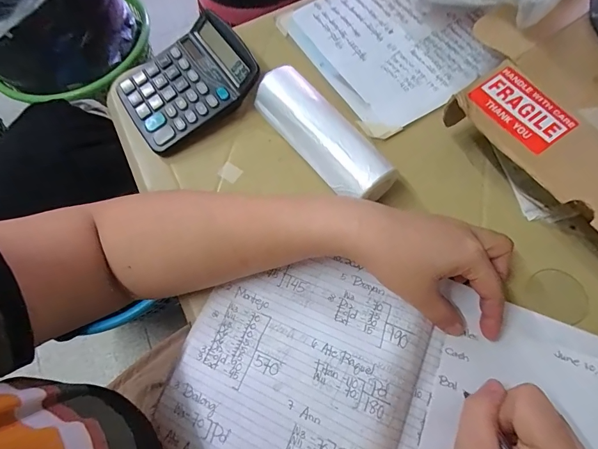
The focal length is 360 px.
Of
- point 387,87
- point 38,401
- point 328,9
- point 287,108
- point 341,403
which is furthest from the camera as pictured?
point 328,9

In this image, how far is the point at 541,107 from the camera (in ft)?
0.960

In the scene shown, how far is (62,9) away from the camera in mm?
842

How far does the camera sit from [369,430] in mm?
259

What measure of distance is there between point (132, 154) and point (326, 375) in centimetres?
31.2

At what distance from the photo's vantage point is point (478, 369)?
28.8 centimetres

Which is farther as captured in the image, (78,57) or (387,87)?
(78,57)

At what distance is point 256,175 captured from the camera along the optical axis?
1.218 feet

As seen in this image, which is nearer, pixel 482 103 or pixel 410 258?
pixel 410 258

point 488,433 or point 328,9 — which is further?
point 328,9

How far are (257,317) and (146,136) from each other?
0.229 m

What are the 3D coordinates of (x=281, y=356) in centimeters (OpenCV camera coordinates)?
(-1.4, 10.9, 29.2)

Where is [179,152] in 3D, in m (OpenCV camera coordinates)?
(-0.129, -0.077, 0.384)

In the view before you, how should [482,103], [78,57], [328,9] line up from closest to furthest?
[482,103]
[328,9]
[78,57]

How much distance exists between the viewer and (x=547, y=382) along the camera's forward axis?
28.2 centimetres

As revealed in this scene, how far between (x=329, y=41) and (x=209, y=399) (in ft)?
1.332

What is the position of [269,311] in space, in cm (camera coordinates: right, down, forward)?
(-2.6, 7.6, 30.9)

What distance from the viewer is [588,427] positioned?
0.266 meters

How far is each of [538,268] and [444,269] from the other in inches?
4.96

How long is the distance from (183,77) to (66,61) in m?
0.714

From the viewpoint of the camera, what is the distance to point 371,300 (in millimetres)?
299

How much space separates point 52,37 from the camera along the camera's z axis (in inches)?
32.48
